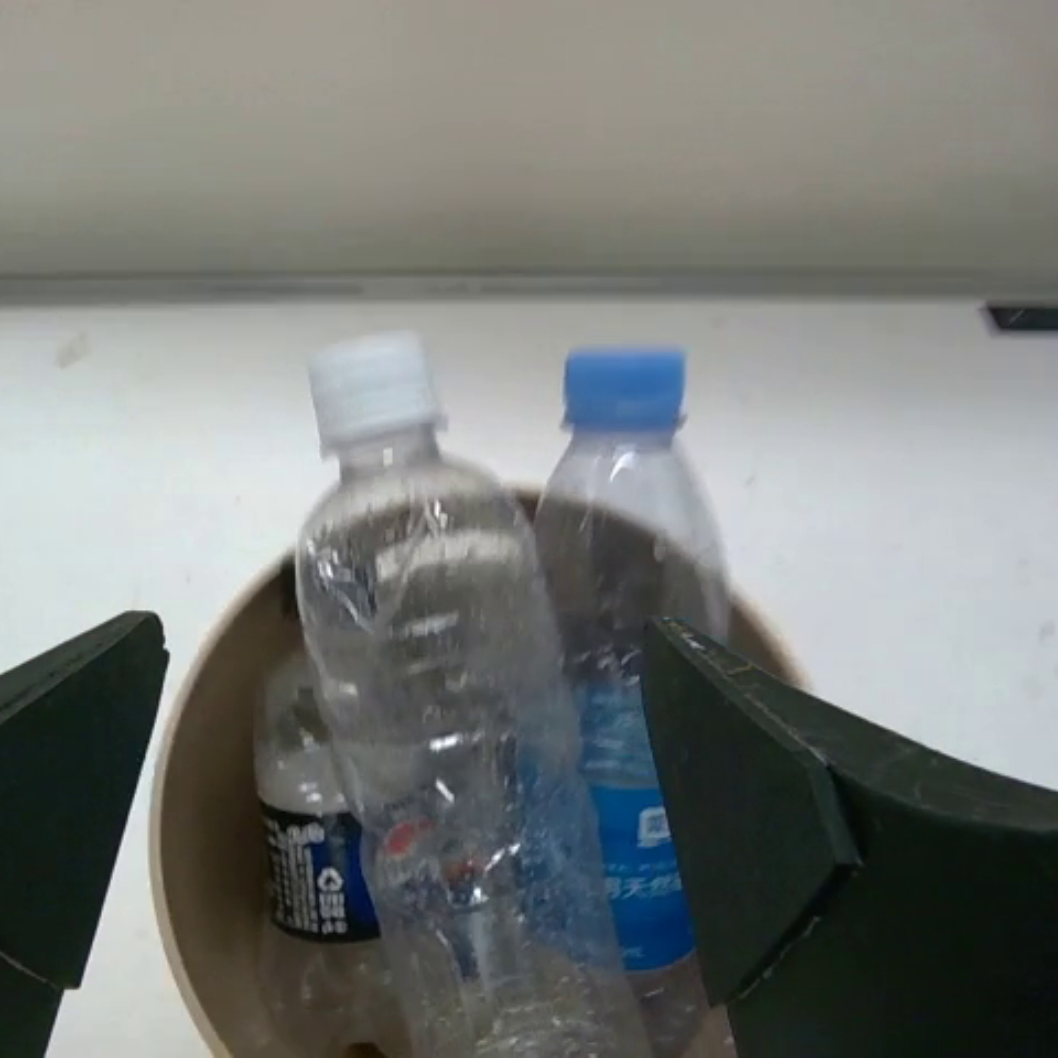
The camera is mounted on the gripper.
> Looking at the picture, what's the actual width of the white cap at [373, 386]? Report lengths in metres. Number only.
0.028
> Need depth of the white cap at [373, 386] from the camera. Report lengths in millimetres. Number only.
200
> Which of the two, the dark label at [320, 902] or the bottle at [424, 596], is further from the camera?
dark label
